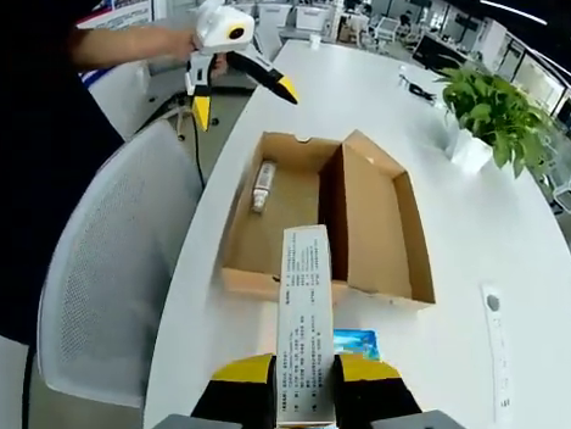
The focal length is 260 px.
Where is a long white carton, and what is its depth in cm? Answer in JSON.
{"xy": [306, 308], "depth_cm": 13.0}
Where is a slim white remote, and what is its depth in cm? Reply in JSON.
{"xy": [497, 351], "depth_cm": 35.7}
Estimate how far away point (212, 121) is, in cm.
184.5
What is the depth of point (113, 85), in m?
1.124
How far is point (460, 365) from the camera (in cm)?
34.2
